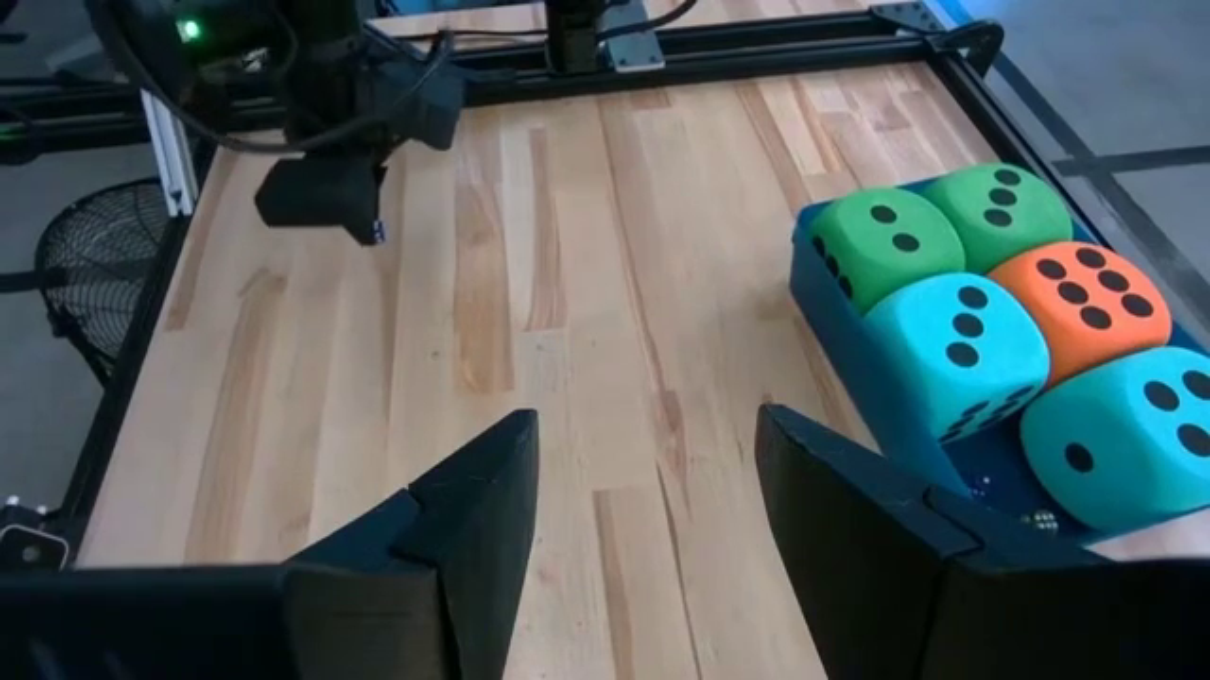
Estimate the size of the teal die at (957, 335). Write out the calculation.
Real span ≈ 9.1 cm
Edges: (925, 281), (1005, 415)
Span in the image = sqrt((1005 - 925)^2 + (415 - 281)^2) = 156 px
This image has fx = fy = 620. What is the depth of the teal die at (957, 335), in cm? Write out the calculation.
Depth = focal length * real span / span in the image = 620 * 9.1 / 156 = 36.2 cm
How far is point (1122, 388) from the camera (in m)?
0.32
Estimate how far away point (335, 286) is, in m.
0.49
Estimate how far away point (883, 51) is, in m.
0.63
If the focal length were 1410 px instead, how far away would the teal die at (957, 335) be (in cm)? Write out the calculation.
Depth = focal length * real span / span in the image = 1410 * 9.1 / 156 = 82.2 cm
